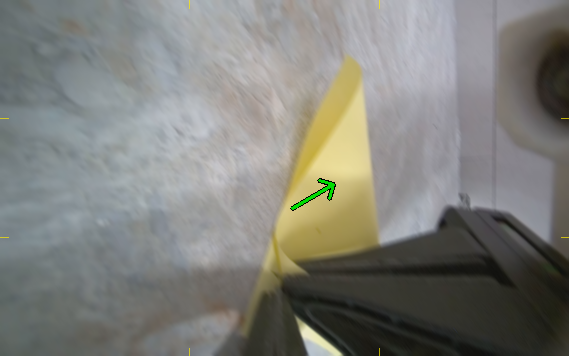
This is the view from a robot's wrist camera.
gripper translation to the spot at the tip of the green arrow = Right: 3 cm; up: 4 cm; forward: 4 cm.
